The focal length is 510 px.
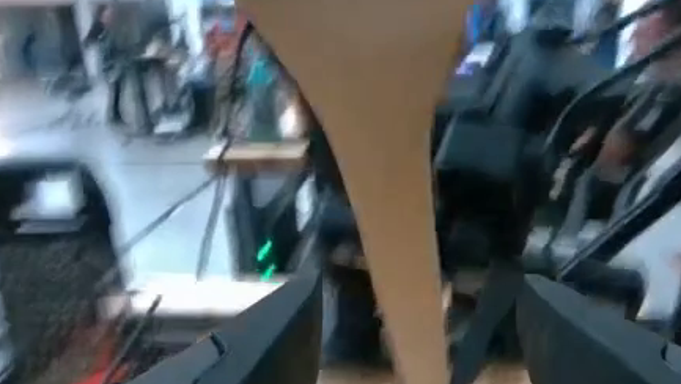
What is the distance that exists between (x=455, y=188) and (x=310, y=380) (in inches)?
7.81

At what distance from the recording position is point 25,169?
1.667 ft

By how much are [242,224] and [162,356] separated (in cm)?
114.0

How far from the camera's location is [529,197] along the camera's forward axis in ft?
0.889

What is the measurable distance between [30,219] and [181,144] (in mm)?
4057

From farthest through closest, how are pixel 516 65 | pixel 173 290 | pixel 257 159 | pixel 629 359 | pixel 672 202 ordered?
1. pixel 257 159
2. pixel 173 290
3. pixel 672 202
4. pixel 516 65
5. pixel 629 359

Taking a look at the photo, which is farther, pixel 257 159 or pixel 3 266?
pixel 257 159

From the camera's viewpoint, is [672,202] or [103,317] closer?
[672,202]

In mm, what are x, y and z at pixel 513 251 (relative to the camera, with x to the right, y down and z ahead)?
(98, 33, 280)

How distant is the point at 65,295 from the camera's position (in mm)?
517

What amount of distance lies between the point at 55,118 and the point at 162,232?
6.611 ft

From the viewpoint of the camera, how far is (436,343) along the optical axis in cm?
20.2

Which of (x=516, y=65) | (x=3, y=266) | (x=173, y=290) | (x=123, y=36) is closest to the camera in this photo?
(x=516, y=65)

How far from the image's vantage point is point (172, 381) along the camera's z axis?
0.208 feet

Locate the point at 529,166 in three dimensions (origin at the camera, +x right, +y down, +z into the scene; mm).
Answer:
(98, -13, 259)

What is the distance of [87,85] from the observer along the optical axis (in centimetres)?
432.4

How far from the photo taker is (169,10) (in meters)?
4.275

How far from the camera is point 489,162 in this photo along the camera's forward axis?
258 millimetres

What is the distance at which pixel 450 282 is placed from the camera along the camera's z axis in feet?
0.976

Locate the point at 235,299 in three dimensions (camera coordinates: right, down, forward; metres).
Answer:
(-0.144, 0.149, 0.708)

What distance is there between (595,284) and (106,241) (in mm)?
446

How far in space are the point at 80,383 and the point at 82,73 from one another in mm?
4328

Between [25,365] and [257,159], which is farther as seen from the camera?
[257,159]
